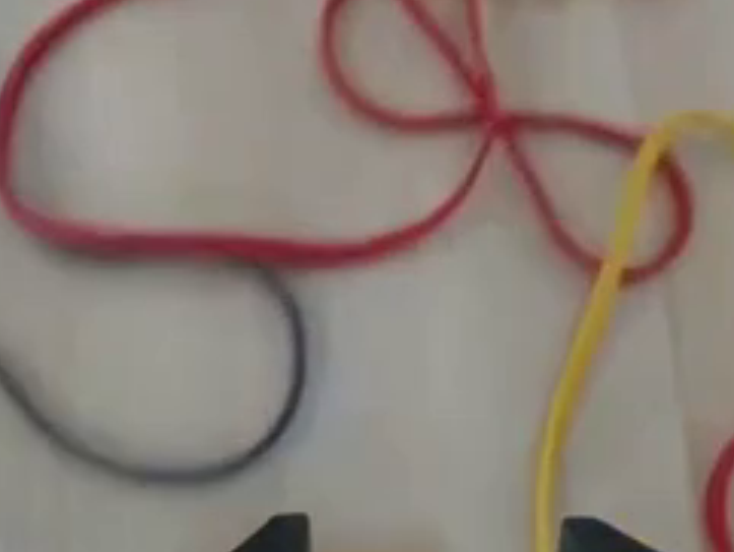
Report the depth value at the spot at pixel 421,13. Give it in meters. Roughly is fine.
around 0.18 meters

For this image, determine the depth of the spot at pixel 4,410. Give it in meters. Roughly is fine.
around 0.15 meters

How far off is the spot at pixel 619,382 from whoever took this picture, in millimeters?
around 166 millimeters

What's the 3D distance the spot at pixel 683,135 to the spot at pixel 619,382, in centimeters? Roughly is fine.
around 5 centimeters

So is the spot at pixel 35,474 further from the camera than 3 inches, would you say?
yep

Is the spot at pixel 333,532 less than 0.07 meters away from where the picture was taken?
nope

